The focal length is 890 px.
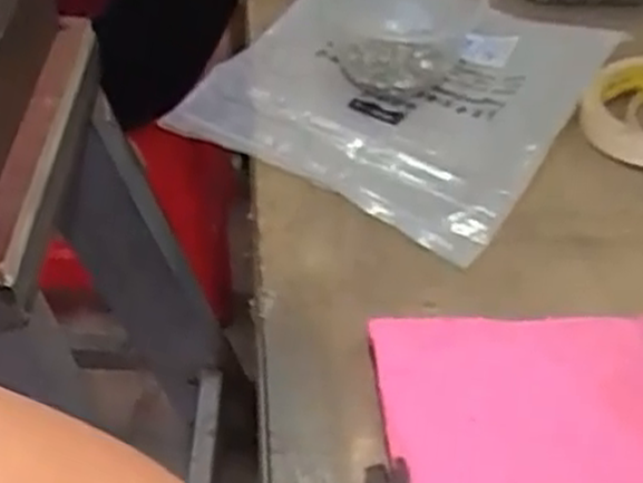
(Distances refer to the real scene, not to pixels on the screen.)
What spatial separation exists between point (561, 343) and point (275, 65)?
0.304 meters

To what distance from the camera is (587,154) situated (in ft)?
1.995

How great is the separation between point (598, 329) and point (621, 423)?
62 mm

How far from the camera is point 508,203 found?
1.834 ft

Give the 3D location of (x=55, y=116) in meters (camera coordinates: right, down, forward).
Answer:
(-0.203, -0.095, 0.671)

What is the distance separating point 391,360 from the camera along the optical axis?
466 mm

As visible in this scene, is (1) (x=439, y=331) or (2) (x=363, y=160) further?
(2) (x=363, y=160)

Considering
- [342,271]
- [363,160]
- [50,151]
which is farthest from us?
[50,151]

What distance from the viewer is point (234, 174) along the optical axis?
1.509 meters

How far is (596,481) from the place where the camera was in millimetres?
422

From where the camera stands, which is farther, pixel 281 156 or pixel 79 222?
pixel 79 222

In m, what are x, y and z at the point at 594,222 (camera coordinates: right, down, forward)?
(0.169, -0.012, 0.563)

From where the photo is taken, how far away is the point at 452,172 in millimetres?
578

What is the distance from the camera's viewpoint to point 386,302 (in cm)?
50.2

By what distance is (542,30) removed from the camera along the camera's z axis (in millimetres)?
695

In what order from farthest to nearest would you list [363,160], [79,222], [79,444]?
[79,222]
[363,160]
[79,444]

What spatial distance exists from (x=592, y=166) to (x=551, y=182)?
0.037m

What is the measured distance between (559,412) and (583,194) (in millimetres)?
185

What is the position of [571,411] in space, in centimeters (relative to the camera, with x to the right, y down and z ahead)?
(12.3, 8.4, 44.5)

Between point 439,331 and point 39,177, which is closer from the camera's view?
point 439,331

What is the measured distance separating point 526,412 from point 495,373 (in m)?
0.029

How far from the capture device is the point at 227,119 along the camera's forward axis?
61.1 cm

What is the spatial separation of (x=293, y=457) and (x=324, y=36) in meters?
0.344
